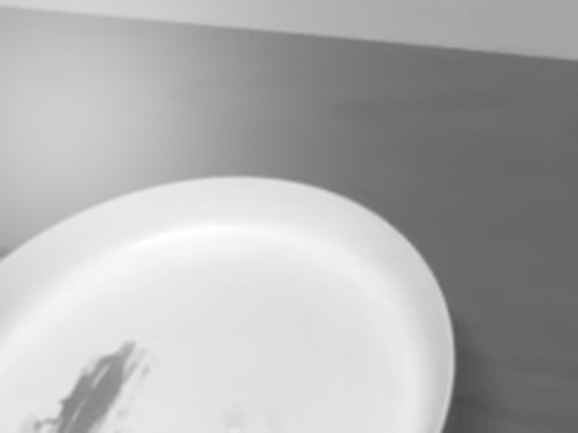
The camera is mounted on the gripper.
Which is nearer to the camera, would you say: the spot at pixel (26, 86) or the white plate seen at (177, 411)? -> the white plate seen at (177, 411)
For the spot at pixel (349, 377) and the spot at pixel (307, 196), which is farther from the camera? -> the spot at pixel (307, 196)
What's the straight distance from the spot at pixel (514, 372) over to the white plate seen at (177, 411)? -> 128 millimetres
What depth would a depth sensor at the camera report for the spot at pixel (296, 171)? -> 472 millimetres
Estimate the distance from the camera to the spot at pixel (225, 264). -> 347 millimetres
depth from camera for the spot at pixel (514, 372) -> 345 millimetres
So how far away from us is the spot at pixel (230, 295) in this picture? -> 338 millimetres
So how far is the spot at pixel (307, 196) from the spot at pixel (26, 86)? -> 283 millimetres
